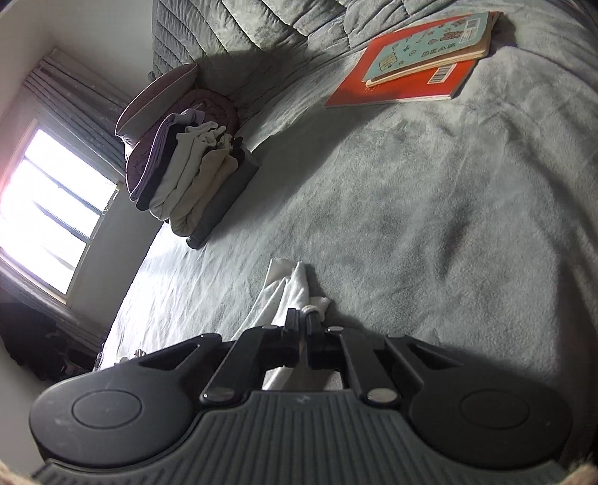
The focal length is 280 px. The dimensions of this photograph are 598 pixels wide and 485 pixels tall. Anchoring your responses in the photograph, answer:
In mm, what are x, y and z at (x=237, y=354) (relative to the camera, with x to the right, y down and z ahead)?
(-19, 31, 75)

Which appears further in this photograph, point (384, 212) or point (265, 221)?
point (265, 221)

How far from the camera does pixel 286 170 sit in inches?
13.50

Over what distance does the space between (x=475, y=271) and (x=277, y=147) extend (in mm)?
386

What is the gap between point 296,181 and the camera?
0.30 metres

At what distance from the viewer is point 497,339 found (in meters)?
0.08

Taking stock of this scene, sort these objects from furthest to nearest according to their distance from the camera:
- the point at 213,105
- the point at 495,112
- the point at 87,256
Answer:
the point at 87,256, the point at 213,105, the point at 495,112

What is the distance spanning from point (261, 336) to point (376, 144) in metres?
0.18

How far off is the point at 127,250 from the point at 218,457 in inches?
106.17

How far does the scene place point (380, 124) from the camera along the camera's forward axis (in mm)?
223

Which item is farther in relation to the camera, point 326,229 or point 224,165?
point 224,165

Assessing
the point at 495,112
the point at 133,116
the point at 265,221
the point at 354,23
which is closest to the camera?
the point at 495,112

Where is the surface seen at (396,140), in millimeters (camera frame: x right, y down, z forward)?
(73, -83, 193)

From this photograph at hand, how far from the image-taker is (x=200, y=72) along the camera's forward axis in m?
0.85

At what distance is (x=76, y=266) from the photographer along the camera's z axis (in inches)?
80.74

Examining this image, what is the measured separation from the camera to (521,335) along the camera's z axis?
7.1 cm

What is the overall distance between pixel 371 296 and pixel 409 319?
0.03 m

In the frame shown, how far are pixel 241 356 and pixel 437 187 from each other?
131mm

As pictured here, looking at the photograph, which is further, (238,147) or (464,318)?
(238,147)

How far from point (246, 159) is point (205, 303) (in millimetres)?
248

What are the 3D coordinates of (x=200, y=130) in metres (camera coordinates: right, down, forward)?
(-0.173, -0.204, 0.430)

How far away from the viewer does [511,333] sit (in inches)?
2.94

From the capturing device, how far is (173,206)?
17.95 inches
